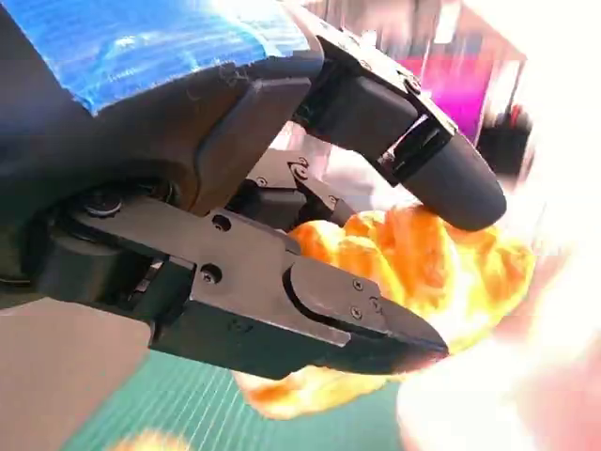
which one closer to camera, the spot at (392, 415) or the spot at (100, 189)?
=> spot at (100, 189)
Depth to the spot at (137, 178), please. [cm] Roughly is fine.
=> 6
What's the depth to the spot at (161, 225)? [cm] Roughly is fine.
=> 6
